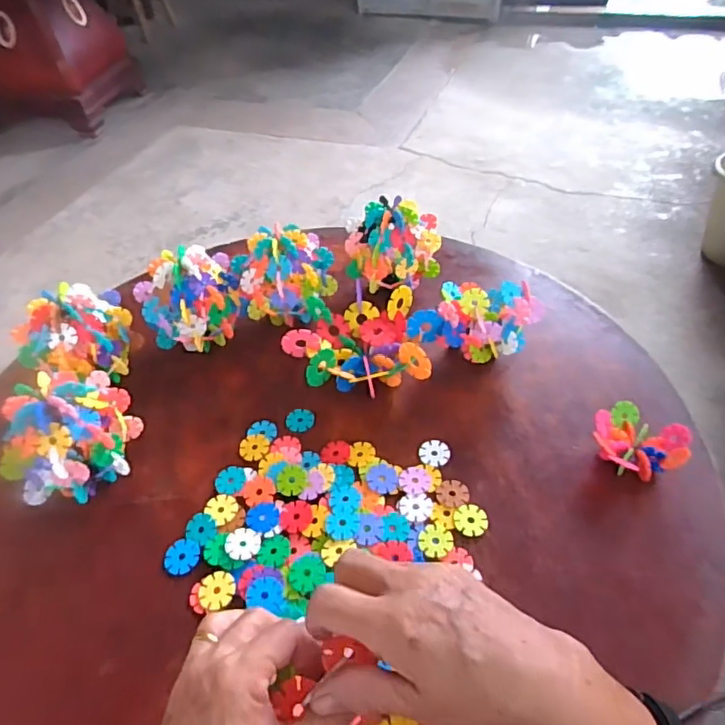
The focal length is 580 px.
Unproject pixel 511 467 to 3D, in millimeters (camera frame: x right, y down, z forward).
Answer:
(148, 104, 577)

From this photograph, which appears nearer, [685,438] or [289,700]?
[289,700]

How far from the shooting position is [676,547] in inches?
19.89

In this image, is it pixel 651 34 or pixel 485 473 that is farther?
pixel 651 34

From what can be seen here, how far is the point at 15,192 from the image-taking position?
6.597 feet

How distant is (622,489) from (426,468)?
0.611 feet

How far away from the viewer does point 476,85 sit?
2.227 m

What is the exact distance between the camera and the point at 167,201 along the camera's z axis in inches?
74.81

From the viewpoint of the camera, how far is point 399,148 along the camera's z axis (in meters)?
2.018

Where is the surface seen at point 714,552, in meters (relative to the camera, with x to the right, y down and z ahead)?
(0.305, 0.164, 0.503)

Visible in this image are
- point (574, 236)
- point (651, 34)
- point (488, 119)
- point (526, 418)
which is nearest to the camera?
point (526, 418)

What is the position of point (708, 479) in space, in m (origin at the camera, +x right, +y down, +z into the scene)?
(0.327, 0.110, 0.547)

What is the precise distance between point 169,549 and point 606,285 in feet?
4.417

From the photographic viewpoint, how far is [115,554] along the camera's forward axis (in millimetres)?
553

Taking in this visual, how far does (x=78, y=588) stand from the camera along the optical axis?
532mm

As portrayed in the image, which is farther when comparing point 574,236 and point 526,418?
point 574,236

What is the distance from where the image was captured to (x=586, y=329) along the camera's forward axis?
696 millimetres

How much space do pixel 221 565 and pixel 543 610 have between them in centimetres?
27.8

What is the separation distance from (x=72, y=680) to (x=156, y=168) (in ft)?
6.130

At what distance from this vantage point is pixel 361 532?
53.2 cm

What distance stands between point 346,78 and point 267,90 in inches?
13.21

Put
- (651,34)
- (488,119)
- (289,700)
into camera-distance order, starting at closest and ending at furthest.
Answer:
(289,700)
(488,119)
(651,34)

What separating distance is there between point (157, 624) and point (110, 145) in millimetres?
2066
